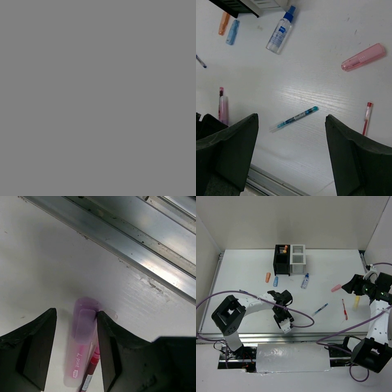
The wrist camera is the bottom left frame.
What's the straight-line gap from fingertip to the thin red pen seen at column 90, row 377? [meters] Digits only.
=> 0.092
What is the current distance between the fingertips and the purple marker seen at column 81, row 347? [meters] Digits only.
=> 0.038
